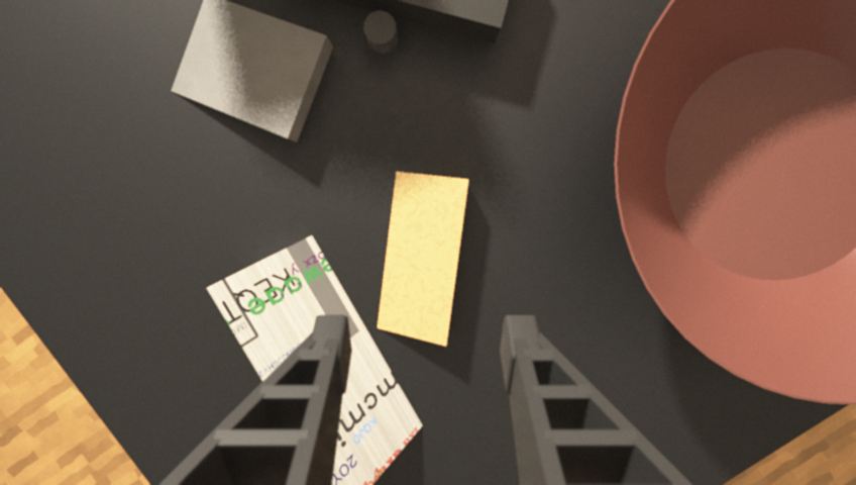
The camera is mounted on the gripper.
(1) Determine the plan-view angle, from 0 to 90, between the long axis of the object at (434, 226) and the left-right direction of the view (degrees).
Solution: 83 degrees
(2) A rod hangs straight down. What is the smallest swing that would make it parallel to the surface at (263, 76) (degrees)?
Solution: 76 degrees
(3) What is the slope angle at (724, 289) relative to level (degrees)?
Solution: 49 degrees
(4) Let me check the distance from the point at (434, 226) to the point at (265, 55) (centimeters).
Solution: 15 cm
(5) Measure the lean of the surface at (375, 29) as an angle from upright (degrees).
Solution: 90 degrees
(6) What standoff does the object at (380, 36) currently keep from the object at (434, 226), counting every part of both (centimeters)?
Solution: 7 cm
